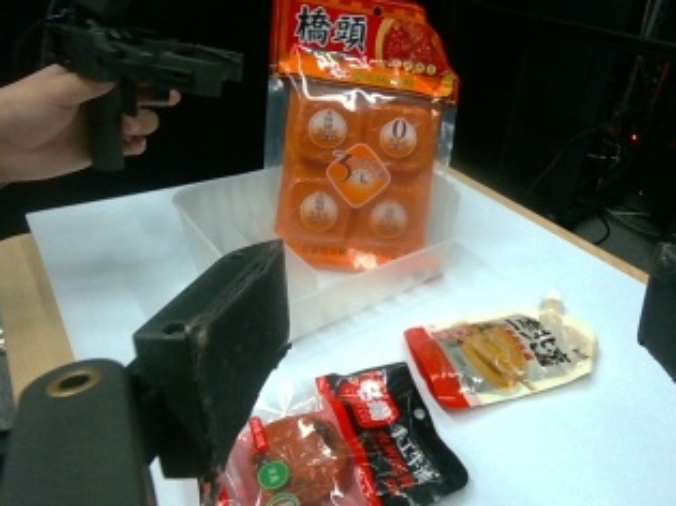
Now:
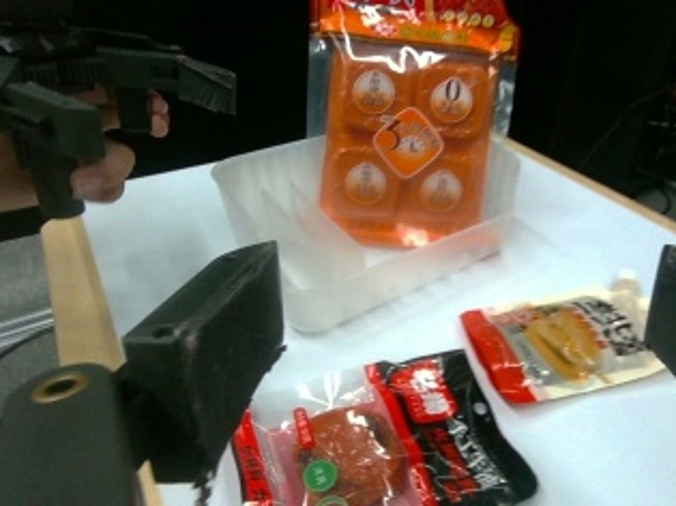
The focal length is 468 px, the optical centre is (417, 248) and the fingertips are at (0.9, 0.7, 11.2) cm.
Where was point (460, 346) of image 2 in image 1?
[403, 359]
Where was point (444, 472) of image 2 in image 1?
[385, 469]
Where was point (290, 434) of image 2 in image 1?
[246, 440]
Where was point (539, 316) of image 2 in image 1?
[474, 332]
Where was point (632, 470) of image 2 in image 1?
[550, 464]
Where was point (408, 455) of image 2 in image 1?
[354, 455]
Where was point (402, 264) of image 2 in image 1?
[352, 286]
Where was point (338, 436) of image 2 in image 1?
[289, 440]
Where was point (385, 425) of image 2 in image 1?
[333, 430]
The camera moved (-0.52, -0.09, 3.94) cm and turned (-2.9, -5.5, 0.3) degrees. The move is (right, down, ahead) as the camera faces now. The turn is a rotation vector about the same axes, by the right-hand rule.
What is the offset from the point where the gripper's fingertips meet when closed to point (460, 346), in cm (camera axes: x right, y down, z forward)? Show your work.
In image 1: (403, 359)
Lens distortion: small, but the shift is too small to rely on once the turn is undone
Depth ≈ 34.8 cm
Right of the camera = (x − centre x) × depth ÷ focal length = (460 − 417) × 34.8 ÷ 468 = 3.2 cm
Down from the camera = (y − centre y) × depth ÷ focal length = (346 − 248) × 34.8 ÷ 468 = 7.3 cm
From the fingertips = (right, down, depth) − fingertips = (3.2, 7.3, 34.8) − (0.9, 0.7, 11.2) = (2.3, 6.6, 23.6) cm
Is that point where the fingertips would close? no
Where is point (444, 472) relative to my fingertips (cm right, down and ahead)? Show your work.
In image 1: (385, 469)
Lens distortion: small
Corrected for the turn = (385, 469) rotated by (2.9, 5.5, -0.3) degrees = (431, 440)
Disparity in y = 440 − 472 = -32 px
Pixels from centre = 440 − 248 = 192 px
Depth = (focal length × move down − pixels from centre × move ahead) ÷ disparity = (468 × (-0.09) − 192 × 3.94) ÷ (-32) = (-42.12 − 756.48) ÷ (-32) = -798.6 ÷ (-32) = 25.0 cm
Right of the camera = (x − centre x) × depth ÷ focal length = (444 − 417) × 25.0 ÷ 468 = 1.4 cm
Down from the camera = (y − centre y) × depth ÷ focal length = (472 − 248) × 25.0 ÷ 468 = 12.0 cm
From the fingertips = (right, down, depth) − fingertips = (1.4, 12.0, 25.0) − (0.9, 0.7, 11.2) = (0.5, 11.3, 13.8) cm
Is that point where the fingertips would close? no
